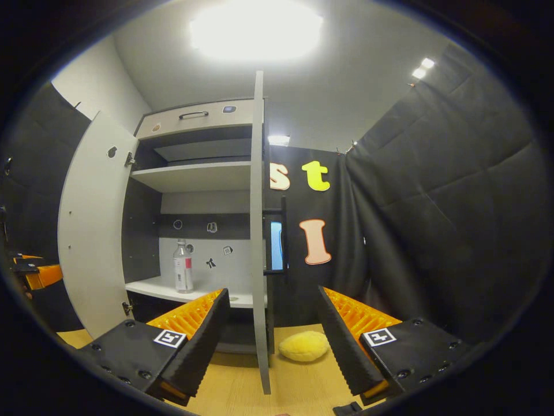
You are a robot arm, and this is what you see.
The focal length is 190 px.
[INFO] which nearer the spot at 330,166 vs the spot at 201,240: The spot at 201,240.
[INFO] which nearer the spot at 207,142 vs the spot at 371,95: The spot at 207,142.
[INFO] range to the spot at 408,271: 72.8 cm.
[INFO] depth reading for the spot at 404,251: 78.3 cm.
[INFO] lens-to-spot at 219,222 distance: 76.4 cm.
